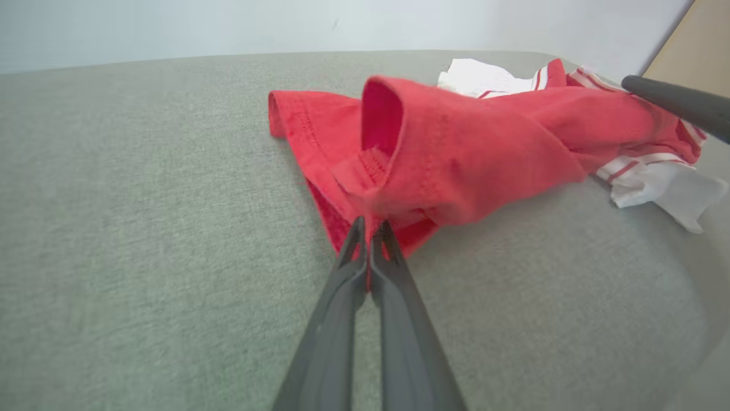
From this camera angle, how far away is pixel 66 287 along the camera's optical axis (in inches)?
4.56

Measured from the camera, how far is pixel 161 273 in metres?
0.126

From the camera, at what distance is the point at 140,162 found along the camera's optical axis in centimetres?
16.6

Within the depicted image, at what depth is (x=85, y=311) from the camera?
0.112m

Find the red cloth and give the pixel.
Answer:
[457, 154]

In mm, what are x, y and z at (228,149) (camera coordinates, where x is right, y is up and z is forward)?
(-92, 46, 184)

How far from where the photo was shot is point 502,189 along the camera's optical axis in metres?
0.145

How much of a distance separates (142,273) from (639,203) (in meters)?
0.337

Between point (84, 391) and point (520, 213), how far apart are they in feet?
0.790

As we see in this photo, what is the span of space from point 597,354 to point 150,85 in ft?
1.222

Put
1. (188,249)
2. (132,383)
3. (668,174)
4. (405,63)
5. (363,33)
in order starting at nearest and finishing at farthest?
1. (132,383)
2. (188,249)
3. (668,174)
4. (405,63)
5. (363,33)

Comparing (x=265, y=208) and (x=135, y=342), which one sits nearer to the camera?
(x=135, y=342)

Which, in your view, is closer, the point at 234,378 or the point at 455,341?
the point at 234,378

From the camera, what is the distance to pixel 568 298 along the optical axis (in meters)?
0.149

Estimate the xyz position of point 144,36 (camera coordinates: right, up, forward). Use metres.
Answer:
(-0.336, 0.277, 0.398)

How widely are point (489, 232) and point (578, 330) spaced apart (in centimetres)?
6.8

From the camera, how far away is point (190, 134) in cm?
18.9

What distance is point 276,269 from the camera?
0.136 meters
